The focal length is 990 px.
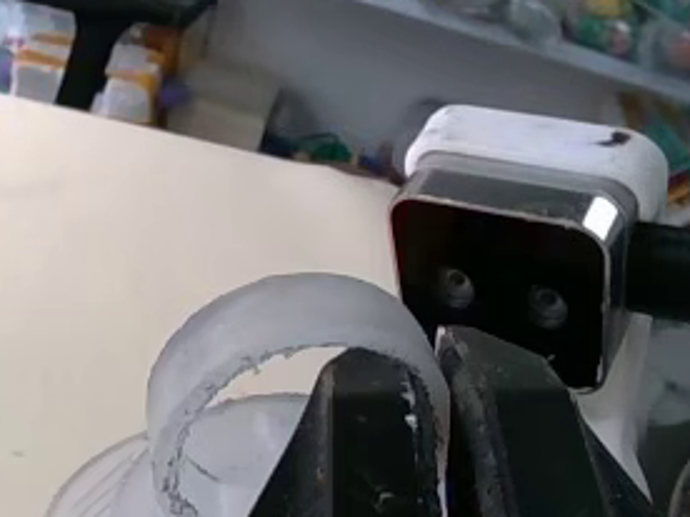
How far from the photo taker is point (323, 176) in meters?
0.688

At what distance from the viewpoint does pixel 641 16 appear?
1473 mm

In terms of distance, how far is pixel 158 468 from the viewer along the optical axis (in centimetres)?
9.7

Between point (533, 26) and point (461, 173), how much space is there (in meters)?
1.319

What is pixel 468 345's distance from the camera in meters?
0.091

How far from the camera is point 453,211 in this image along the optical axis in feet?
0.554

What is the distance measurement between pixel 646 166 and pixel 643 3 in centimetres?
141.2

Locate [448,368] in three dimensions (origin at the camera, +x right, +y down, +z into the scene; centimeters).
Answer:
(1.0, 1.0, 9.2)

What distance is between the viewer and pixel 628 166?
17.3 centimetres

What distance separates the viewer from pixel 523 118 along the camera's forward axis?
183 millimetres

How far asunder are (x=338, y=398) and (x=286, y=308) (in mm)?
16

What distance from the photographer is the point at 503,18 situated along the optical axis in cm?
142.6

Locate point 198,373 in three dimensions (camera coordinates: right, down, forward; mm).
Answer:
(-14, 11, 92)

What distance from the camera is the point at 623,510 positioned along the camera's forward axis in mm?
70

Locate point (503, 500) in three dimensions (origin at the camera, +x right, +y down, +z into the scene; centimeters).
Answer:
(1.1, 1.7, 6.9)
